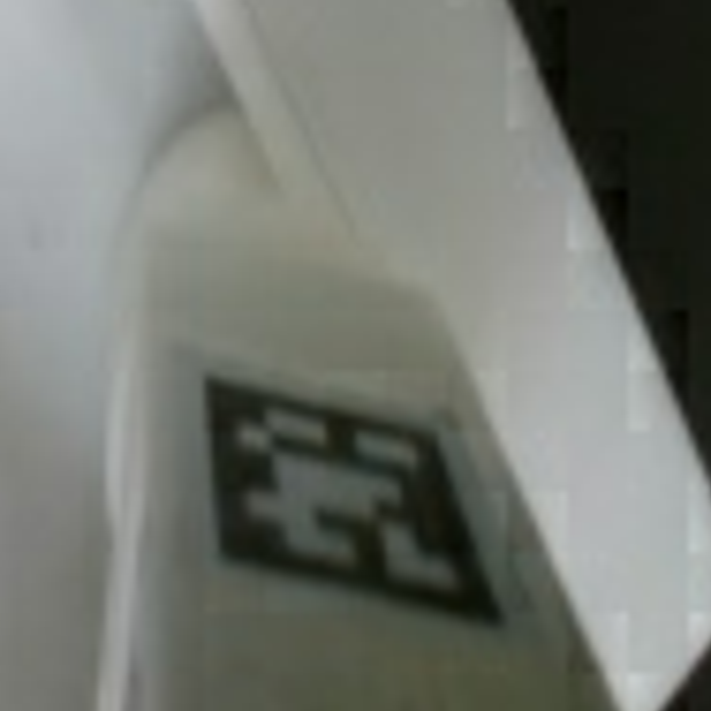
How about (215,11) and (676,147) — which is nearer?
(215,11)

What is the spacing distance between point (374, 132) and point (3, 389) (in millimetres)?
56

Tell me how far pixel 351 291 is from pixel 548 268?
0.073 feet

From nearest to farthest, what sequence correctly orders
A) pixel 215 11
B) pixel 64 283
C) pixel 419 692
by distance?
1. pixel 419 692
2. pixel 215 11
3. pixel 64 283

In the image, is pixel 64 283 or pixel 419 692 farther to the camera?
pixel 64 283

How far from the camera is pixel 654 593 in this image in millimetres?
140

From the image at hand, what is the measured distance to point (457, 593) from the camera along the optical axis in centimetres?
8.6

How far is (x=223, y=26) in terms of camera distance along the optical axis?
12.0 centimetres

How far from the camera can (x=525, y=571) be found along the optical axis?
3.58 inches

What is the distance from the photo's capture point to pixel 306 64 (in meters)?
0.122

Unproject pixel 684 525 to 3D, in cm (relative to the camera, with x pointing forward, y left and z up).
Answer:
(13.9, -3.6, -1.1)

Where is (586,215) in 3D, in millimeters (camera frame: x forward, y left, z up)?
(130, -24, 8)

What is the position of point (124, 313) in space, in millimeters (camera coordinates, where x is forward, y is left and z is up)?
(134, 26, 3)

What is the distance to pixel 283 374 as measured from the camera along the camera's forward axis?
10.4 cm

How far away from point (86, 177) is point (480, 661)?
8.1cm

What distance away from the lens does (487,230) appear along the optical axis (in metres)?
0.128

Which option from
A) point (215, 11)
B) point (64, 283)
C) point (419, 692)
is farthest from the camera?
point (64, 283)

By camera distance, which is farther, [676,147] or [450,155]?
[676,147]

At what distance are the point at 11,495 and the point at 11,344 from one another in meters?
0.012

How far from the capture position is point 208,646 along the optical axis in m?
0.073

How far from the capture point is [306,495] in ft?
0.296

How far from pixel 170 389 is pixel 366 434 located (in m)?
0.017
